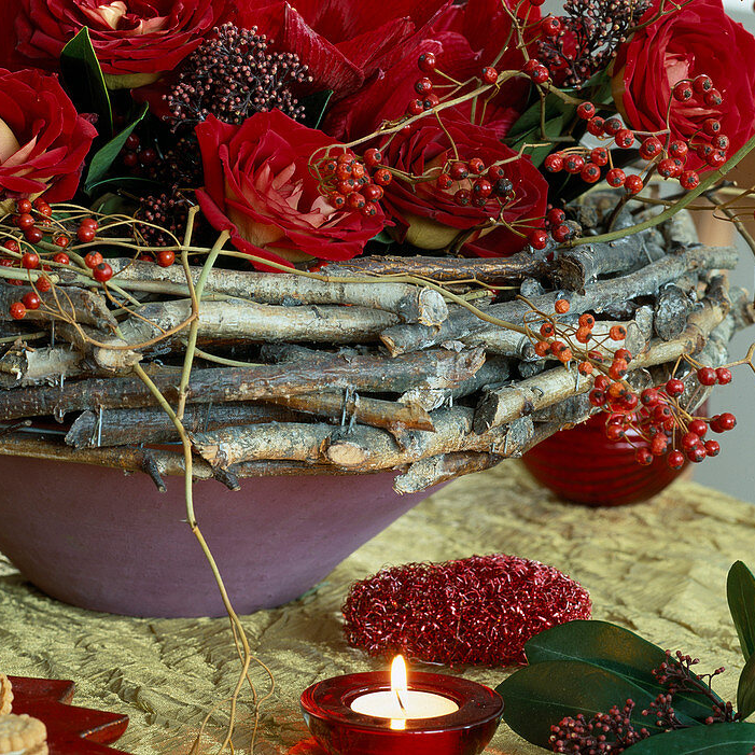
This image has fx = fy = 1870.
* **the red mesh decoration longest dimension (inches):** 4.1
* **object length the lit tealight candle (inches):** 1.5
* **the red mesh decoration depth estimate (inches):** 31.1
